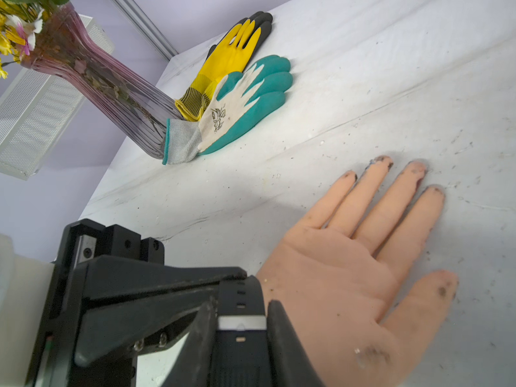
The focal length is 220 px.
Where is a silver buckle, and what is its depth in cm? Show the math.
Pixel: (241, 323)
Edge pixels: (218, 323), (266, 323)
Size in the image = 266 - 218 = 48 px
Actual size ~ 1.8 cm
Depth = focal length * actual size / size in the image = 220 * 1.8 / 48 = 8.2 cm
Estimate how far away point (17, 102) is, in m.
0.467
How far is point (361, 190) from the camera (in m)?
0.175
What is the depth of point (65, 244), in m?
0.131
